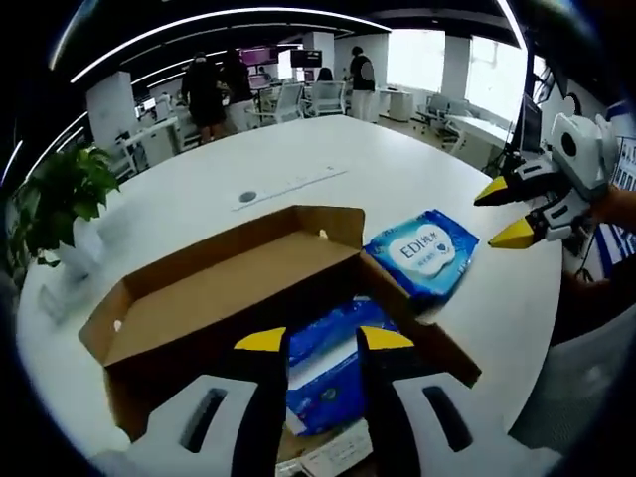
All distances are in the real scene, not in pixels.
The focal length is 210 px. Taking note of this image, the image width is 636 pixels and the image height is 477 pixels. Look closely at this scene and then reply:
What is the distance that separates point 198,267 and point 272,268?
0.441 feet

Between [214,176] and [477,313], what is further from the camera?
[214,176]

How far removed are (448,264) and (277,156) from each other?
0.522 meters

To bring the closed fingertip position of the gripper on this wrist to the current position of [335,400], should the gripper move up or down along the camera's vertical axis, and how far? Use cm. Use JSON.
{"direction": "down", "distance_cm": 8.5}

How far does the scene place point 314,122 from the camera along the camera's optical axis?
884mm

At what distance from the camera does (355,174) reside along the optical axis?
1.581 feet

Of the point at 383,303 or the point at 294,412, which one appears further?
the point at 383,303

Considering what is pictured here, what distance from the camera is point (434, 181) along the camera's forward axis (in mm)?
475

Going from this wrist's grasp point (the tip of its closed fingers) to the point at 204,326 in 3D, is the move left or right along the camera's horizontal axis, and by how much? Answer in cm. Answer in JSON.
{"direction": "left", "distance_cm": 9.1}

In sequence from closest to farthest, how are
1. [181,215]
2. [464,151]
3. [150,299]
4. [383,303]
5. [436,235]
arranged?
1. [383,303]
2. [150,299]
3. [436,235]
4. [181,215]
5. [464,151]

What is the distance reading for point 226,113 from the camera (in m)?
2.113

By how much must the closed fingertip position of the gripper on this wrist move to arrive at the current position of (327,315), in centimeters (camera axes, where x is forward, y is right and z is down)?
(7.2, 0.4, 2.6)

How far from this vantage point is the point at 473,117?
286.1 cm

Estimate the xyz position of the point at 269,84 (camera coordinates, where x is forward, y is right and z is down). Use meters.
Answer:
(2.581, -0.879, -2.389)

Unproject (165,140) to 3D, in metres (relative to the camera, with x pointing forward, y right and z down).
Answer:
(1.930, -2.094, -1.264)

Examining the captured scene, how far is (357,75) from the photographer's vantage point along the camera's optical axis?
2591 mm

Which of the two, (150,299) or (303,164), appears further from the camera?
(303,164)

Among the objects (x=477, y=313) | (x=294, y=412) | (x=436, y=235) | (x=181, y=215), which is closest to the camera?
(x=294, y=412)

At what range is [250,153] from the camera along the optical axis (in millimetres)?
609

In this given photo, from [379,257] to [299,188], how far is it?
258 mm

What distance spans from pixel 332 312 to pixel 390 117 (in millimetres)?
5073

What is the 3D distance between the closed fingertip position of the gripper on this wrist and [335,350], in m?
0.062

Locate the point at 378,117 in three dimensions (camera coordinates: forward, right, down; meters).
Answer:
(3.852, 1.107, -2.536)

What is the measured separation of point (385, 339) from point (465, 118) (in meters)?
2.620

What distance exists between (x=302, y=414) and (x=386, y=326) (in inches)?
4.23

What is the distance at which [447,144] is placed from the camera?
3.123 meters

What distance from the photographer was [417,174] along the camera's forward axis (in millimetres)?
495
